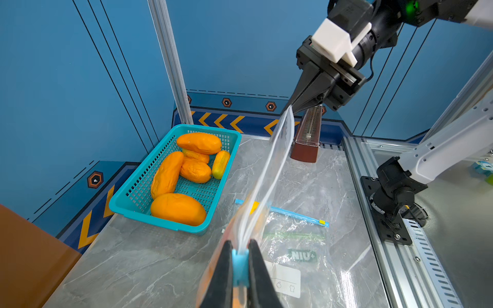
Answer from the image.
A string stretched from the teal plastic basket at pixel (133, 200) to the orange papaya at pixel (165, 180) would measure 9.2 cm.
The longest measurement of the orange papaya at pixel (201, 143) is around 15.4 cm.
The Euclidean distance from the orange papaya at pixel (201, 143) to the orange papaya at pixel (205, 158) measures 6.0 cm.
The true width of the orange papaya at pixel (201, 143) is 6.6 cm.
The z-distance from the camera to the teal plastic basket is 47.5 cm.
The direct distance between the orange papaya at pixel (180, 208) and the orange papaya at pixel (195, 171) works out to 12.4 cm.
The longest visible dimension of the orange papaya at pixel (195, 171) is 10.1 cm.
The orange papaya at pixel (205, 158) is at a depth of 61.1 cm.
